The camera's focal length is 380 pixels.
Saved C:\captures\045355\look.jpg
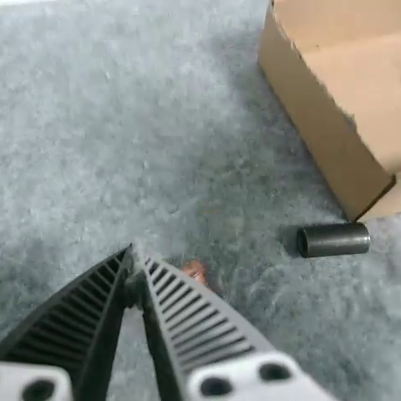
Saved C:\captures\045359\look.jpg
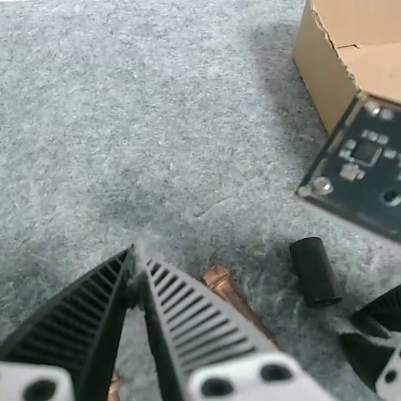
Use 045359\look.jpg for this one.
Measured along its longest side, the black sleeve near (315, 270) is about 0.04 meters.
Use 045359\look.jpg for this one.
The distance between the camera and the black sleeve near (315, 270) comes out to 0.20 meters.
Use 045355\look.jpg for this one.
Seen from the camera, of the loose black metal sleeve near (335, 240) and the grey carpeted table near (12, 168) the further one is the grey carpeted table.
